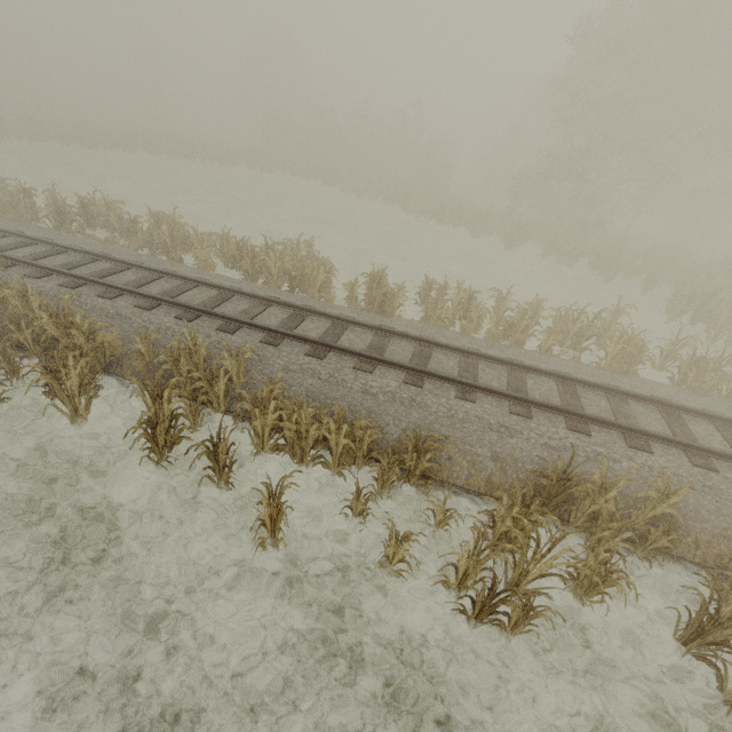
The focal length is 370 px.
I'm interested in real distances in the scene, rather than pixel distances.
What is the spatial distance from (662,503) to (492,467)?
2.70 m

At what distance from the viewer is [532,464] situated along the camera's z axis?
7.11m

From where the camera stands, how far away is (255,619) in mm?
5133

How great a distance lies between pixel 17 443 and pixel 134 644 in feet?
15.7

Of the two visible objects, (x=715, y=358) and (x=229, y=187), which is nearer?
(x=715, y=358)

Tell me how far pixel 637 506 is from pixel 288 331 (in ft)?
26.1

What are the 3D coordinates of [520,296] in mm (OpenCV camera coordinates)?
(7370, -3291, 17406)

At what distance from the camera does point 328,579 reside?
572 cm

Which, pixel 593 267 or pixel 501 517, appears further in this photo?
pixel 593 267

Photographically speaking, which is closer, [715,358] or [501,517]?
[501,517]

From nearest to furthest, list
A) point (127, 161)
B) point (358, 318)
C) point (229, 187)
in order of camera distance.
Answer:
point (358, 318)
point (229, 187)
point (127, 161)

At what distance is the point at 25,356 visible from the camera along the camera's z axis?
835cm

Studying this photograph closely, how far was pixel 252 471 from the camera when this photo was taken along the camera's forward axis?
7.20 metres

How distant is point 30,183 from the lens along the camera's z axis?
2272 cm

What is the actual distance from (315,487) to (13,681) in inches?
174

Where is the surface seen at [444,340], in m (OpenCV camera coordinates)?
(2.25, -0.74, 10.51)

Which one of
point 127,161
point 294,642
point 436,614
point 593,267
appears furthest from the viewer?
point 127,161

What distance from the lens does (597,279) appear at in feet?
68.7

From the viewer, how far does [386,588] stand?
5723 mm
